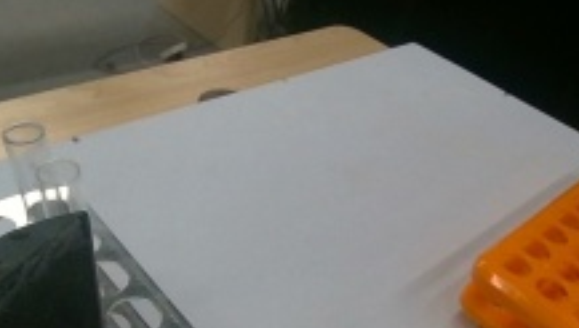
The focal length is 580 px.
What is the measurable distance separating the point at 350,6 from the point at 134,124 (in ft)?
3.773

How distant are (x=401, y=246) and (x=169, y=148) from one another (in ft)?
0.595

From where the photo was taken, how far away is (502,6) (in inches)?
48.20

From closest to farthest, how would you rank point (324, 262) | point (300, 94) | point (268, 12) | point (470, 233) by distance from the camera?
point (324, 262) < point (470, 233) < point (300, 94) < point (268, 12)

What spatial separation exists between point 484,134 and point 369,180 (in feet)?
0.470

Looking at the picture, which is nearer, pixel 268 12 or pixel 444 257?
pixel 444 257

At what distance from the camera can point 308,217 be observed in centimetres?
38.7

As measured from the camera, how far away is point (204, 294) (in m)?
0.318

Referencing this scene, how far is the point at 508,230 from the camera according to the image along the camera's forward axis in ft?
1.322

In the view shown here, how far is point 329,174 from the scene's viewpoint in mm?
430

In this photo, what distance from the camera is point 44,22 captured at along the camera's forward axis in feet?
6.006

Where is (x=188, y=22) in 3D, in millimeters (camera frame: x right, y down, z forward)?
(-357, -498, 2145)

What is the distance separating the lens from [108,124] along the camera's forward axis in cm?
47.8

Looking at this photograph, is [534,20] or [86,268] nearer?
[86,268]

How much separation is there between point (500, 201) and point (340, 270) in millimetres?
159

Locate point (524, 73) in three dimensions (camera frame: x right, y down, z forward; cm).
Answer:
(49.4, -18.9, 121.2)

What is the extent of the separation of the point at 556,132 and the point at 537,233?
0.244 meters

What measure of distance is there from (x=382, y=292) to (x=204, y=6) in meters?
1.832

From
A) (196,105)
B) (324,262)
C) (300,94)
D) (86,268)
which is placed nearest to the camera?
(86,268)

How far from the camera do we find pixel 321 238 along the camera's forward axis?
0.370m

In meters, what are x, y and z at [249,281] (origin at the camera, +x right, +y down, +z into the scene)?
(-0.023, 0.068, 0.331)

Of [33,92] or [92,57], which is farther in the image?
[92,57]

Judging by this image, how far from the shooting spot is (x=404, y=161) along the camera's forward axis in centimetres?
45.8
